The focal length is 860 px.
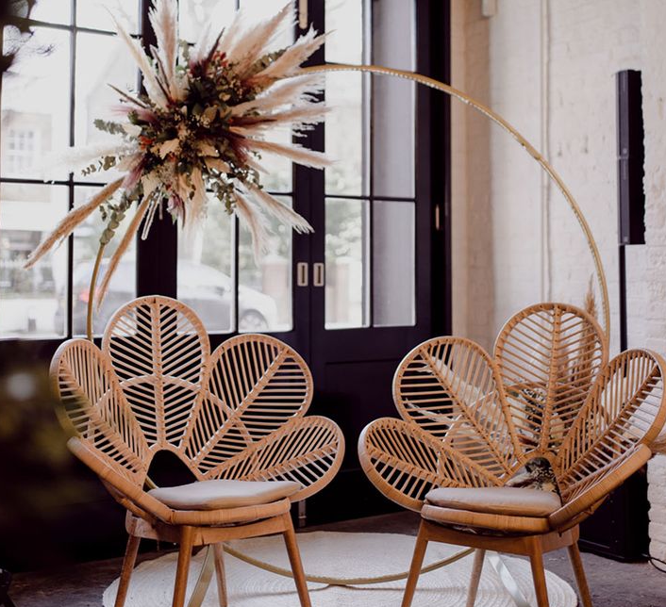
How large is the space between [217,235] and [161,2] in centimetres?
161

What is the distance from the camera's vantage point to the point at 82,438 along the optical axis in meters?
2.02

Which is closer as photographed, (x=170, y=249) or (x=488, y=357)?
(x=488, y=357)

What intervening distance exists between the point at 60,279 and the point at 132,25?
138cm

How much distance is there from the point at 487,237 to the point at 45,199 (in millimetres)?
2029

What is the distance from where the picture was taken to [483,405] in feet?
8.79

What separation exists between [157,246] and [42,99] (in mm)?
676

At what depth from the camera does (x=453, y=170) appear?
164 inches

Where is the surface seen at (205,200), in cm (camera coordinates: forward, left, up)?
(222, 33, 27)

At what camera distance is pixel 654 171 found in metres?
3.09

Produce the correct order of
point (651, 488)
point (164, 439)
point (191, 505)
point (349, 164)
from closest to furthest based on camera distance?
point (191, 505) < point (164, 439) < point (651, 488) < point (349, 164)

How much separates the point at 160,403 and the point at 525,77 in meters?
2.28

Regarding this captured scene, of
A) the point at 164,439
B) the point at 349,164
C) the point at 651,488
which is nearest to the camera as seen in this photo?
the point at 164,439

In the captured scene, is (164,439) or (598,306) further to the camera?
(598,306)

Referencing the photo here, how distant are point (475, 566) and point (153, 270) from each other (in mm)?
1637

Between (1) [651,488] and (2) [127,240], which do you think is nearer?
(2) [127,240]

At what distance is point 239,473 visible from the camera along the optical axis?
261cm

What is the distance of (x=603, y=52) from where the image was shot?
137 inches

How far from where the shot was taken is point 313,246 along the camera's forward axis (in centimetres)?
371

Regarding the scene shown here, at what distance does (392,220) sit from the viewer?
399 cm

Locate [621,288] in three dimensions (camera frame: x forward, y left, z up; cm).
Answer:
(326, -110, 6)

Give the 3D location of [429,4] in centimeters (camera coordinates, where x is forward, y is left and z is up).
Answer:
(409, -46, 143)

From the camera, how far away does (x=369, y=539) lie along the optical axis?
11.3 ft
